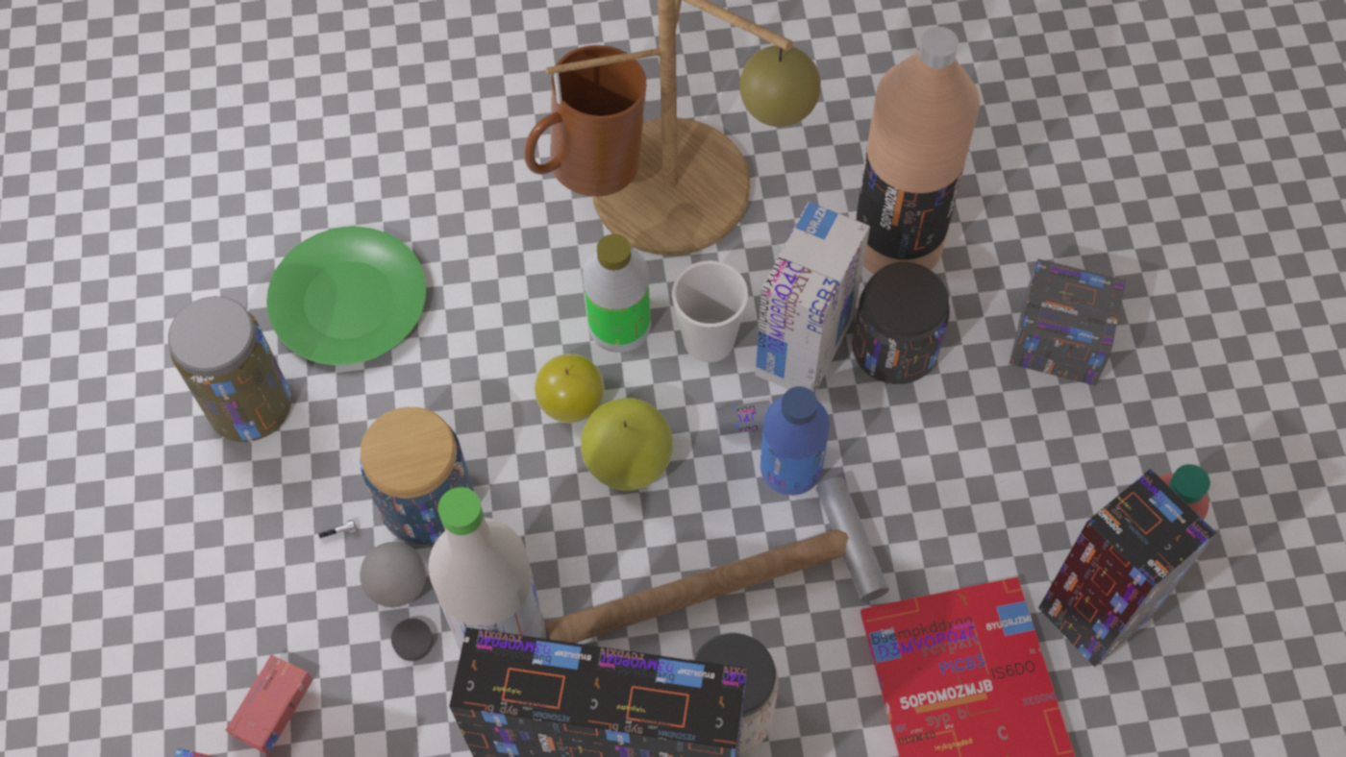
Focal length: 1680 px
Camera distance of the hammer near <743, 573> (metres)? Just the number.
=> 1.46
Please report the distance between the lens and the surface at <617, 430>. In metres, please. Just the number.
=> 1.46
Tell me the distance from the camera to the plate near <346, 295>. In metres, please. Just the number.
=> 1.61
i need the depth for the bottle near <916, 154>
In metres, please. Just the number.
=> 1.42
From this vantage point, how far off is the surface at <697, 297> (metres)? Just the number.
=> 1.56
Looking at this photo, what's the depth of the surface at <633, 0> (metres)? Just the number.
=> 1.77
